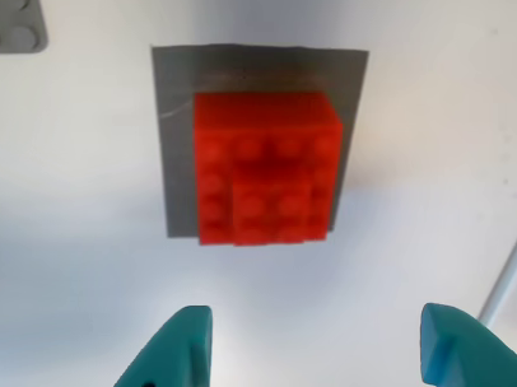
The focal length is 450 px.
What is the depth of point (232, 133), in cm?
8.5
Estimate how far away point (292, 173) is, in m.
0.086
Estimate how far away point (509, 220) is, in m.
0.128
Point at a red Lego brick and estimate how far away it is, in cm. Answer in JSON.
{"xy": [265, 147], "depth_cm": 8.7}
